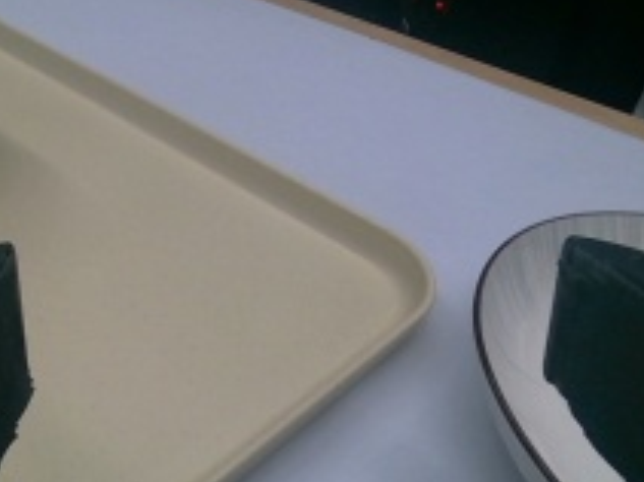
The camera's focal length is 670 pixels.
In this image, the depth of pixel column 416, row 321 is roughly 20.9 centimetres.
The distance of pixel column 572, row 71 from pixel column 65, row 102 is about 161.3 centimetres.
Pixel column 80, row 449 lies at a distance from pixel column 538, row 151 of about 28.8 centimetres.
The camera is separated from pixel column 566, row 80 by 172.9 centimetres.
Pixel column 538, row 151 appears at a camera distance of 36.7 centimetres.
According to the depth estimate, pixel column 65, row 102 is 31.2 centimetres from the camera.
